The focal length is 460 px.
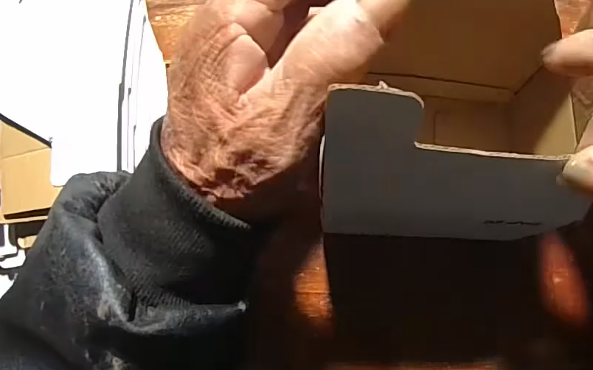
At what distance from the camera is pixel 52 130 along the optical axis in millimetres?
239

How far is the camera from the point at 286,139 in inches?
5.21

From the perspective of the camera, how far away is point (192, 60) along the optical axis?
0.140m

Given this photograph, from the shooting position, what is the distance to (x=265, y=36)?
5.67 inches

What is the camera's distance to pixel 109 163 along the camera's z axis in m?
0.226

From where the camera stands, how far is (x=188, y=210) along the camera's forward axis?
14.9cm

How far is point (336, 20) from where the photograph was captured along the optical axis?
4.97 inches

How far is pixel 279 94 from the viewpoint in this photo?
13.0 cm
